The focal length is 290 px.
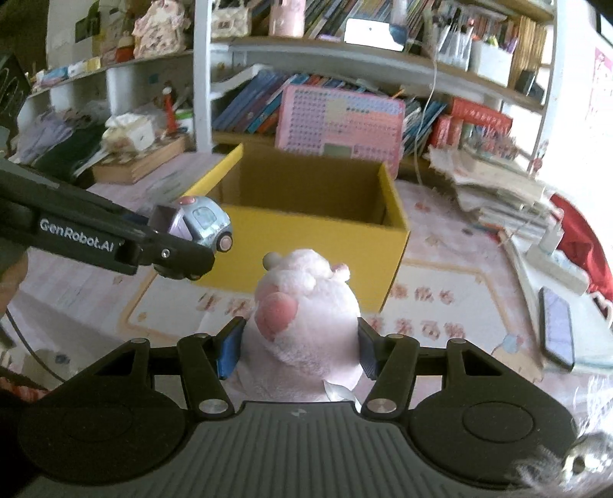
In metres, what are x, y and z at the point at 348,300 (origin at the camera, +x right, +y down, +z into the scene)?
(0.024, 0.021, 0.131)

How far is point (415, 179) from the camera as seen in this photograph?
0.712m

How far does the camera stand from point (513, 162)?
0.593 meters

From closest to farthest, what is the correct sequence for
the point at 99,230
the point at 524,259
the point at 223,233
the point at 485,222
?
1. the point at 99,230
2. the point at 223,233
3. the point at 524,259
4. the point at 485,222

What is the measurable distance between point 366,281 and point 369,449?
0.898 ft

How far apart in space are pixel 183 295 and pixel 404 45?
0.710 meters

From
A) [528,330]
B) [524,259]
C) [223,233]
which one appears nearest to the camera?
[223,233]

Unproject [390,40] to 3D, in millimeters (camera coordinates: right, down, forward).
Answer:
(227, -521, 523)

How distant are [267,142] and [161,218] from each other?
2.119ft

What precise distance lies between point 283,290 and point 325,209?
38.9 cm

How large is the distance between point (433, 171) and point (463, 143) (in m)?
0.213

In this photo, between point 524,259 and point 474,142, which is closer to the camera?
point 524,259

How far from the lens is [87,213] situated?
0.090 m

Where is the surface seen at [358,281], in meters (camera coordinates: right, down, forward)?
(0.067, 0.029, 0.311)

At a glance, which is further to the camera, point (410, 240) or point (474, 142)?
point (474, 142)

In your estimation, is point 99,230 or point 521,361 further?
point 521,361

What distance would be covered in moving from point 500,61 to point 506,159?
27.3 centimetres

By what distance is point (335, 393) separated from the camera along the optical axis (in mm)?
109

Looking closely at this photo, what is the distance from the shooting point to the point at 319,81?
2.207 feet

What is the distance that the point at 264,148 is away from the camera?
0.446 metres

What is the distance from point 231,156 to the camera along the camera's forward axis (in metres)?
0.409

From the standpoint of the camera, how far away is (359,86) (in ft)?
2.161

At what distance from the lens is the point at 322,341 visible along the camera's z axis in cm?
11.0
